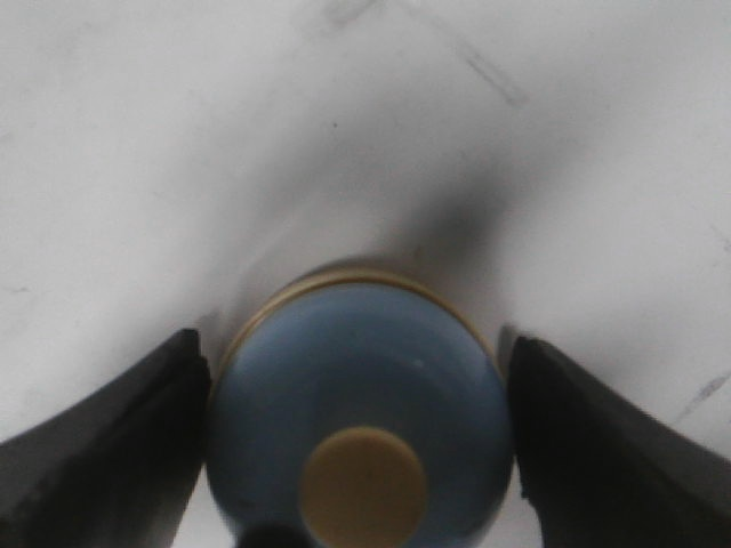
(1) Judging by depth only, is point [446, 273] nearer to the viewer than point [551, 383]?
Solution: No
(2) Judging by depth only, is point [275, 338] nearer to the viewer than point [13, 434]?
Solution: Yes
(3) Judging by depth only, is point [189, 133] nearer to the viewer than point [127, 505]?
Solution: No
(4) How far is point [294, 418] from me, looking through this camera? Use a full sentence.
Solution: Point [294, 418] is at a depth of 95 millimetres.
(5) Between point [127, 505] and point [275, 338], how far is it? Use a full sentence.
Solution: The segment joining point [275, 338] and point [127, 505] has a length of 34 millimetres.
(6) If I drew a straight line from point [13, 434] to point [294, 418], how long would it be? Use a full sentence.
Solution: A string stretched from point [13, 434] to point [294, 418] would measure 84 millimetres.
